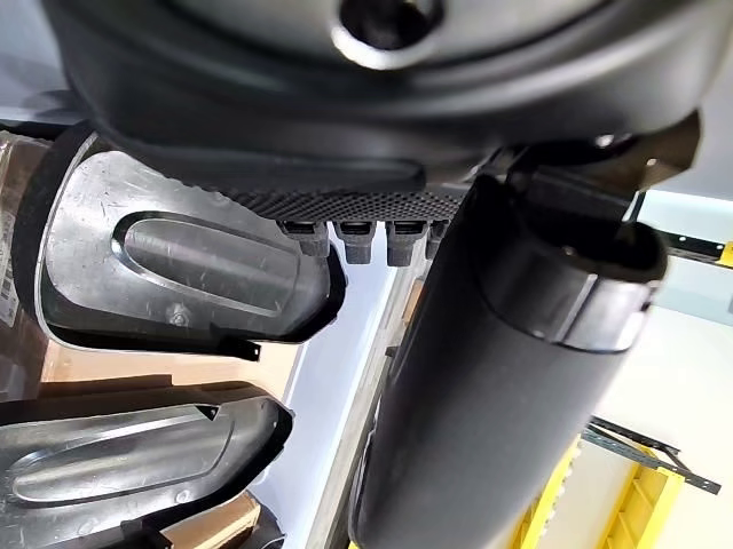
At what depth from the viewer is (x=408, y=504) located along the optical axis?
0.225 ft

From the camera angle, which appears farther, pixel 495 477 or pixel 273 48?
pixel 495 477

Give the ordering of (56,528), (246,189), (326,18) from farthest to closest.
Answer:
(56,528) → (246,189) → (326,18)

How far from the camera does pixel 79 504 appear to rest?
249 mm

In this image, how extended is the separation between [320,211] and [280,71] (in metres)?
0.052

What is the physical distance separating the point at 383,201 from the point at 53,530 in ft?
1.101

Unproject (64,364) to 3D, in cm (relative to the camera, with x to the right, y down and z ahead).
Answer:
(-23.4, 5.4, 25.3)

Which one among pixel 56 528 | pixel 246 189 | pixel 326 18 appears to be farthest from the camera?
pixel 56 528

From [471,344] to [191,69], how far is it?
0.172ft

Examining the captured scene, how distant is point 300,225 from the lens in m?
0.127

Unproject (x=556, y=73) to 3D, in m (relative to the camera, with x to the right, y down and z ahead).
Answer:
(0.019, -0.024, 0.038)

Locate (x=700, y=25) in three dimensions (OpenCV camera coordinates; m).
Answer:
(0.033, -0.028, 0.035)

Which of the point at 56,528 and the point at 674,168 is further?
the point at 56,528

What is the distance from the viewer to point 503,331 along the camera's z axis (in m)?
0.051

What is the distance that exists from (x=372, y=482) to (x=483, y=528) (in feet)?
0.078

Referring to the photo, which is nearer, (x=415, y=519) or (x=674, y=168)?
(x=674, y=168)

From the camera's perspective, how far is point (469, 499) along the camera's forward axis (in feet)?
0.216

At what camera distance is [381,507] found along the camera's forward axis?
72 mm

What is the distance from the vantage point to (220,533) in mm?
384

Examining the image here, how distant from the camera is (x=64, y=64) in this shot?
45mm

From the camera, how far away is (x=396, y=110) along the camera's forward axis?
4.4 centimetres

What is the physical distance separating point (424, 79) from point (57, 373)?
331mm
